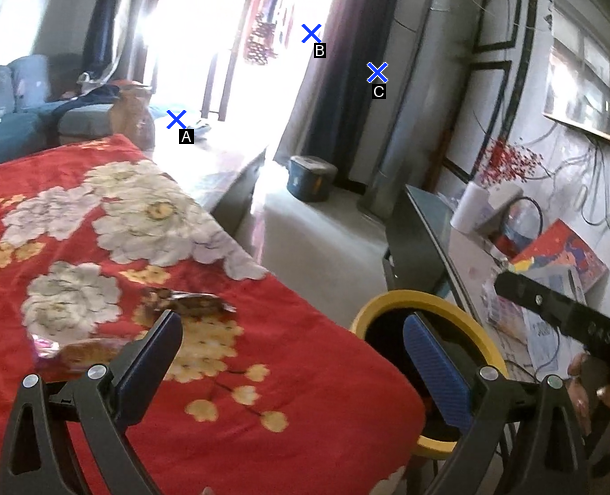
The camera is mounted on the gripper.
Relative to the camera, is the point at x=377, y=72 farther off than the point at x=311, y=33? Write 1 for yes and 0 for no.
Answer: 0
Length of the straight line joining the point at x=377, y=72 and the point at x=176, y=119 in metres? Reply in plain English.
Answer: Measured point to point, the point at x=377, y=72 and the point at x=176, y=119 are 1.41m apart.
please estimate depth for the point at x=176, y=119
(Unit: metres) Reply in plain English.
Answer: The distance from the camera to the point at x=176, y=119 comes out to 1.36m.
